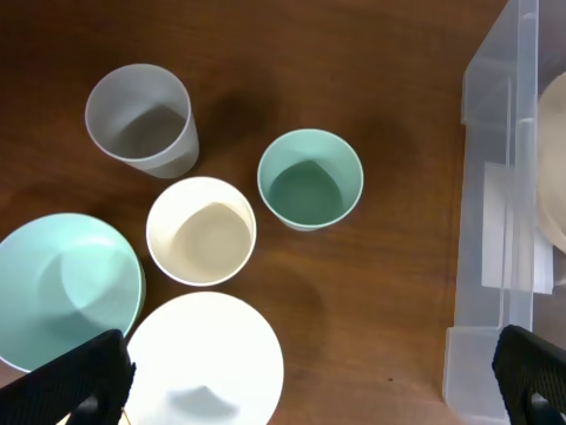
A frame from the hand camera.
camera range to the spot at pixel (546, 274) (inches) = 13.7
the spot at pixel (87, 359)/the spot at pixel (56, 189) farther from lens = spot at pixel (56, 189)
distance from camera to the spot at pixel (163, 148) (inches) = 14.6
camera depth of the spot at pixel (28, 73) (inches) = 15.5
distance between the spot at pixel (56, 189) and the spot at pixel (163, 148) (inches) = 4.1
